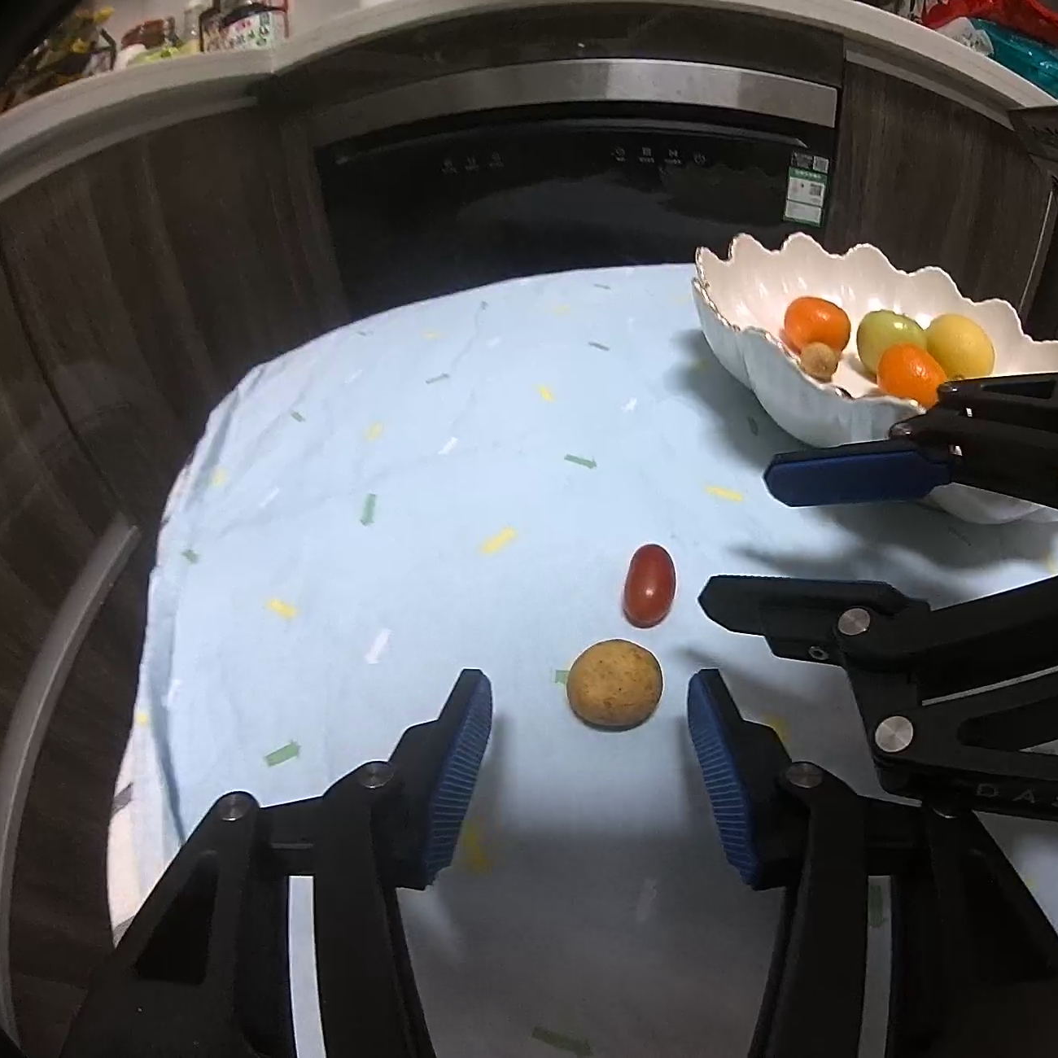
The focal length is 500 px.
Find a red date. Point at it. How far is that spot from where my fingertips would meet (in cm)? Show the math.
Where the fingertips would meet: at (589, 682), depth: about 13.1 cm
Red date: at (648, 585), depth: about 16.7 cm
Forward = object depth - fingertip depth = 16.7 - 13.1 = 3.6 cm
Right of the fingertips: about 2.0 cm
Down from the fingertips: about -2.4 cm
Distance = sqrt(forward^2 + right^2 + down^2) = sqrt(3.6^2 + 2.0^2 + (-2.4)^2) = 4.8 cm
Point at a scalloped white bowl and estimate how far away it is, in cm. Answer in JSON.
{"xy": [743, 295], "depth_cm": 27.4}
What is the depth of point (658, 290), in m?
0.364
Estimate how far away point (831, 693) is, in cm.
14.9
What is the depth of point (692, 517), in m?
0.203
